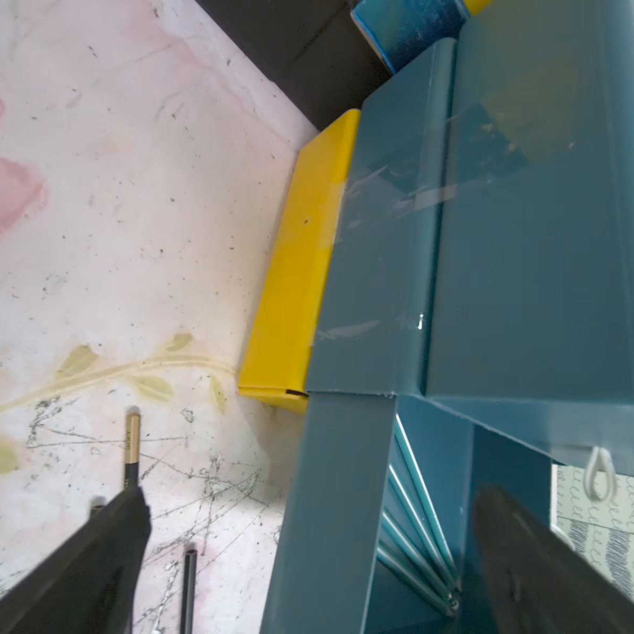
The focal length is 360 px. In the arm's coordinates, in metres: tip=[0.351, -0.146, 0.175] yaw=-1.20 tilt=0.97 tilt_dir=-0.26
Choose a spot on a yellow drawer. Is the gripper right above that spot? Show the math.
Yellow drawer: pixel (306, 262)
Going straight down, the gripper lands at: (140, 457)
Offset right in the picture ≈ 0.074 m
Offset up in the picture ≈ 0.114 m
Picture right, in the arm's axes = (cos(yaw), sin(yaw)) = (cos(-1.20), sin(-1.20)) = (0.362, -0.932)
Picture up, in the arm's axes = (-sin(yaw), cos(yaw)) = (0.932, 0.362)
Move = offset right × picture right + offset up × picture up = 0.074 × (0.362, -0.932) + 0.114 × (0.932, 0.362) = (0.133, -0.028) m
New position = tip + move = (0.351, -0.146) + (0.133, -0.028) = (0.484, -0.174) m
Length of the move = √(0.133² + (-0.028)²) = 0.136 m
Lined up (within 0.02 m)? 0.136 ≥ 0.02, so no
